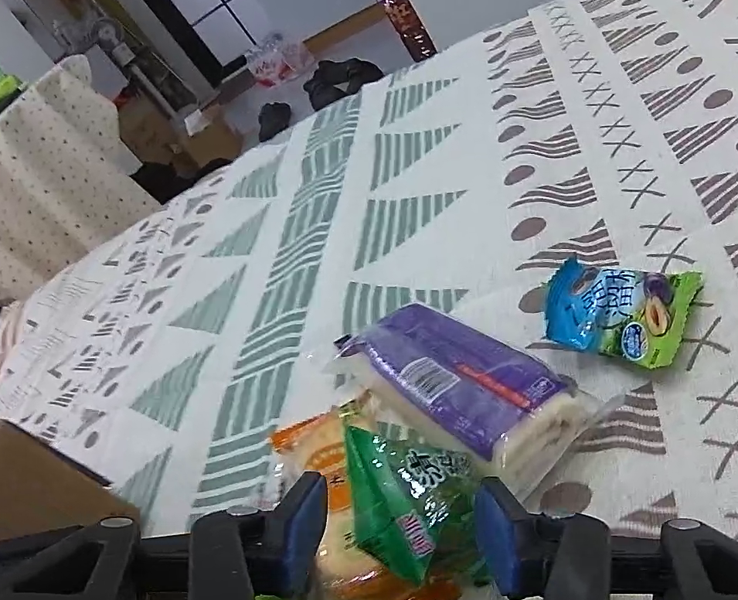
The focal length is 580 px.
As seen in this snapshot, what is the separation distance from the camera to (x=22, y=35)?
4.973ft

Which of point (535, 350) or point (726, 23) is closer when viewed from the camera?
point (535, 350)

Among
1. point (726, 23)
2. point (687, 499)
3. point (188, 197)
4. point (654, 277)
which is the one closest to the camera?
point (687, 499)

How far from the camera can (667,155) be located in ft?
0.808

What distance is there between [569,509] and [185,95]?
11.329ft

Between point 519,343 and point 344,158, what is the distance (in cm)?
26.8

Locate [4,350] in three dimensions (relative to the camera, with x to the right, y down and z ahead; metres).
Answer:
(-0.529, 0.062, 0.711)

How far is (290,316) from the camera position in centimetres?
33.4

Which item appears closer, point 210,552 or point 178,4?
point 210,552

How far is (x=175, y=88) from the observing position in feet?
10.155

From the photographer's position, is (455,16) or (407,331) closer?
(407,331)

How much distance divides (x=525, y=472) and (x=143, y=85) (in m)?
3.201

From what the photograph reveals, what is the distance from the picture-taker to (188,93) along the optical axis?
3166mm

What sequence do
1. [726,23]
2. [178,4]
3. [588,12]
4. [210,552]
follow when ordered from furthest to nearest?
[178,4], [588,12], [726,23], [210,552]

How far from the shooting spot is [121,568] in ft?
0.237

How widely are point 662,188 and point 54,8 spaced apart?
342.7 centimetres

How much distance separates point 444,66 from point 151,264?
339mm

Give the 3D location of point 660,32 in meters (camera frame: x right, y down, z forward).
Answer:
(0.189, -0.182, 0.317)

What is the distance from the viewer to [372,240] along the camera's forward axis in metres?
0.338

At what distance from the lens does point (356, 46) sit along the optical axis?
2.278 metres

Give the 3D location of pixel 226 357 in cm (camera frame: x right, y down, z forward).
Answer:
(-8.7, 3.4, 34.5)

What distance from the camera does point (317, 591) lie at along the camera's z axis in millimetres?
173

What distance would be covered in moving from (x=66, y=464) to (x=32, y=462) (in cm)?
1.9
